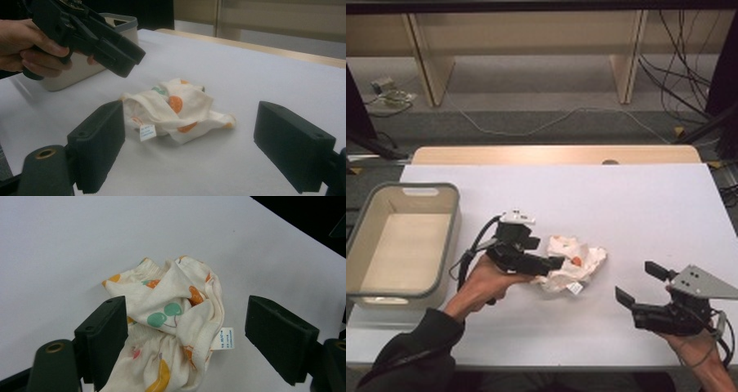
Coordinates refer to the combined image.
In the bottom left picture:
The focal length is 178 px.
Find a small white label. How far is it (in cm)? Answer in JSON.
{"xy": [224, 339], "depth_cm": 17.3}
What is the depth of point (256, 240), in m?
0.332
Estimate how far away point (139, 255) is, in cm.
24.2
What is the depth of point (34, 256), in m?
0.200
